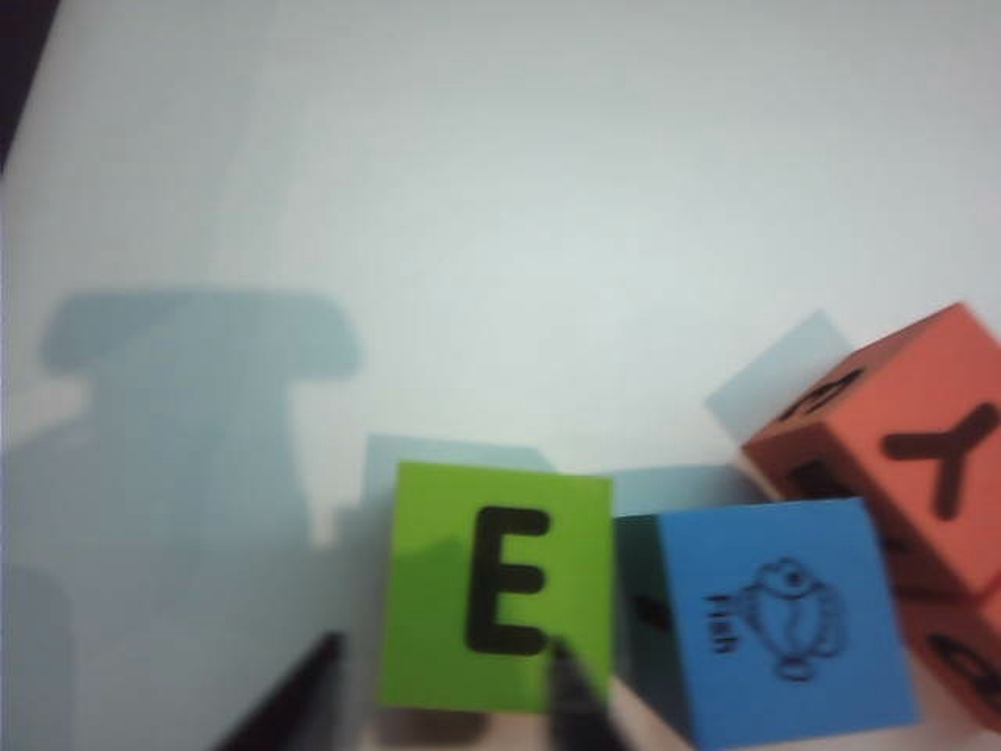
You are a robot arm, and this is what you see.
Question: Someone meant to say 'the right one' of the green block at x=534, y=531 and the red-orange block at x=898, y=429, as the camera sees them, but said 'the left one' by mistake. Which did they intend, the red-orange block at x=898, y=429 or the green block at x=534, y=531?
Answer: the red-orange block

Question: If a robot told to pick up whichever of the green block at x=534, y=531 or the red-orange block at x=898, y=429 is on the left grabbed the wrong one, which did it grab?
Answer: the red-orange block

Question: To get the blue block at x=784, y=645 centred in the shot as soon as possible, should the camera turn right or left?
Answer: right

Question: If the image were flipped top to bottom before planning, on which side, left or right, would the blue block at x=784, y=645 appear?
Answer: right

